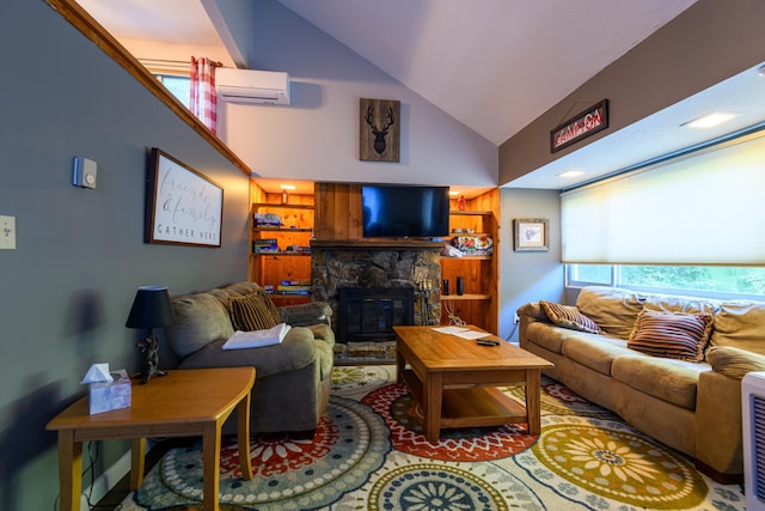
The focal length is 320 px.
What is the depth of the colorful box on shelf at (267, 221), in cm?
397.3
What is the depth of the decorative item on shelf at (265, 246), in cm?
395.1
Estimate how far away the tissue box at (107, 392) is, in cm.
118.9
